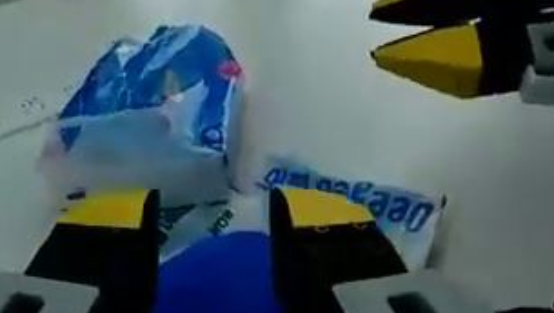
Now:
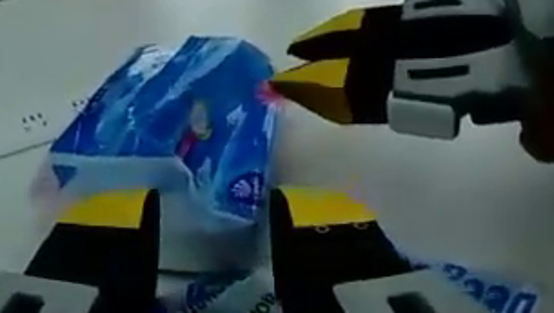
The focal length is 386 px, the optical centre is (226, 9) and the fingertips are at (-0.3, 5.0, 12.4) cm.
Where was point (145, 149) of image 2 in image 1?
[136, 104]
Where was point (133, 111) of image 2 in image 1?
[123, 80]
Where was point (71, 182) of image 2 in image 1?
[77, 143]
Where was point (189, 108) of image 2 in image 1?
[164, 79]
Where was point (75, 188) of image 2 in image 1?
[80, 152]
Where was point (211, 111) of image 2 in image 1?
[181, 82]
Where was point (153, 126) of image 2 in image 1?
[140, 89]
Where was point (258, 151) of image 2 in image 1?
[224, 111]
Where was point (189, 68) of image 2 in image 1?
[161, 48]
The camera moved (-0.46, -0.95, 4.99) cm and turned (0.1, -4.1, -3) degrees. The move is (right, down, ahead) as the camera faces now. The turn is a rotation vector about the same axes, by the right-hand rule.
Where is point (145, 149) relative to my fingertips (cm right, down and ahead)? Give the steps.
In image 1: (136, 104)
Lens distortion: too large to triangulate
Depth ≈ 15.0 cm
Right of the camera ≈ -3.3 cm
Down from the camera ≈ 5.8 cm
Offset = (right, down, depth) - fingertips = (-3.3, 5.8, 15.0) - (-0.3, 5.0, 12.4) = (-3.0, 0.8, 2.6) cm
Would the fingertips close on that exact spot? no
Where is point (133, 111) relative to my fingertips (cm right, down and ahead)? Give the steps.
In image 1: (123, 80)
Lens distortion: too large to triangulate
Depth ≈ 17.2 cm
Right of the camera ≈ -4.3 cm
Down from the camera ≈ 4.8 cm
Offset = (right, down, depth) - fingertips = (-4.3, 4.8, 17.2) - (-0.3, 5.0, 12.4) = (-4.0, -0.2, 4.8) cm
Would the fingertips close on that exact spot? no
